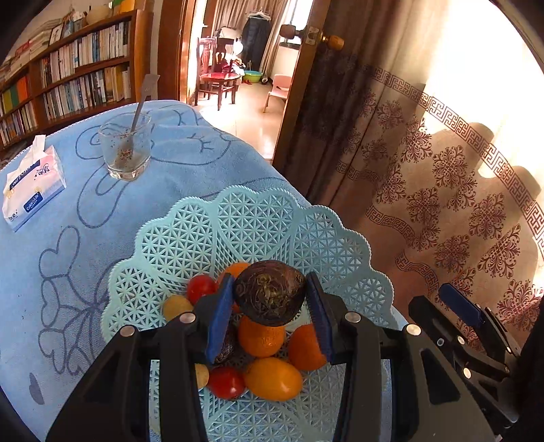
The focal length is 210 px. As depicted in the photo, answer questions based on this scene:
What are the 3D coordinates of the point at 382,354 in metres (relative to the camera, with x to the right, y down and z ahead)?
(0.044, 0.051, 0.062)

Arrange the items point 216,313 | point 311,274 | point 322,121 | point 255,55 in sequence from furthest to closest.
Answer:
point 255,55, point 322,121, point 311,274, point 216,313

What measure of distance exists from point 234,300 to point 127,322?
0.088 metres

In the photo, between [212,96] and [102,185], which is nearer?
[102,185]

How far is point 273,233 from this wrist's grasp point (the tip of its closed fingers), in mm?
64

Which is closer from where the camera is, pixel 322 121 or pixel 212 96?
pixel 322 121

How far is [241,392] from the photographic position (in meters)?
0.114

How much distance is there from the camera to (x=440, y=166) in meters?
0.429

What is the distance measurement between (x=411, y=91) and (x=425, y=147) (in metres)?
0.246

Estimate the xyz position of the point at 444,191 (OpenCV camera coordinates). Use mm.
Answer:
(516, -96, 454)

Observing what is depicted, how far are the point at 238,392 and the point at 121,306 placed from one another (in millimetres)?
105

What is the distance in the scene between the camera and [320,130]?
0.879 meters

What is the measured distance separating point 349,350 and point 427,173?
1.989 feet

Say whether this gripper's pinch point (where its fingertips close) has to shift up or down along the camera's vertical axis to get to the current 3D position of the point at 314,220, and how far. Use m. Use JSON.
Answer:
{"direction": "up", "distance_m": 0.038}

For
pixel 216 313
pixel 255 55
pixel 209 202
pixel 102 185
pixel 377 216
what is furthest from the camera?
pixel 255 55

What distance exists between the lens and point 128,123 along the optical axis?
0.223 meters

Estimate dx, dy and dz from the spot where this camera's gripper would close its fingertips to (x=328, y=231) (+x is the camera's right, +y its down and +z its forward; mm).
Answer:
(51, -29, 44)

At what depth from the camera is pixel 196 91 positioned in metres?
2.148

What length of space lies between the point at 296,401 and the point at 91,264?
9.05 inches

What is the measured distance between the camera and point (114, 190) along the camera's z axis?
21.2cm

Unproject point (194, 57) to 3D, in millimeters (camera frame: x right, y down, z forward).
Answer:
(-829, -1843, 1650)

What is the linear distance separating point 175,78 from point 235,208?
48.24 inches

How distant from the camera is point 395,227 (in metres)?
0.619

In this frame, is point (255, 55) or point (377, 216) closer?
point (377, 216)

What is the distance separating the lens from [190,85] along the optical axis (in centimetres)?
190.7

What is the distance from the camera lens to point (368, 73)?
1.904 feet

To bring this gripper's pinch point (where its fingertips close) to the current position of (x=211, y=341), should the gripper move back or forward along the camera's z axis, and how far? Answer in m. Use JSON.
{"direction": "back", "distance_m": 0.064}
